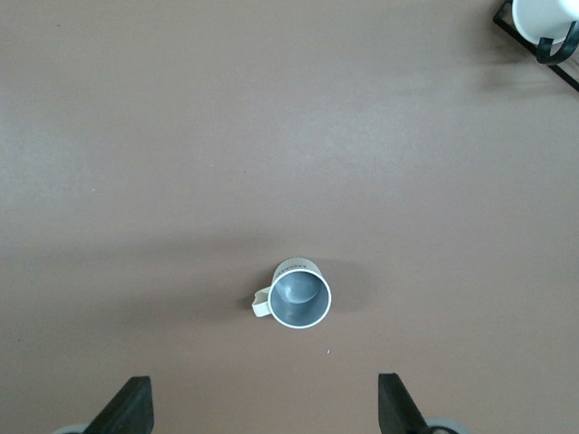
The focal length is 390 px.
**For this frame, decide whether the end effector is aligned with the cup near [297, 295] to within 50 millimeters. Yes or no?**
No

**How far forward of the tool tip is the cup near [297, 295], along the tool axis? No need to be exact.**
17 inches

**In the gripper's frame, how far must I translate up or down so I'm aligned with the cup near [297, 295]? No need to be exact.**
3 inches down

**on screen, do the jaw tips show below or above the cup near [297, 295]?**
Below

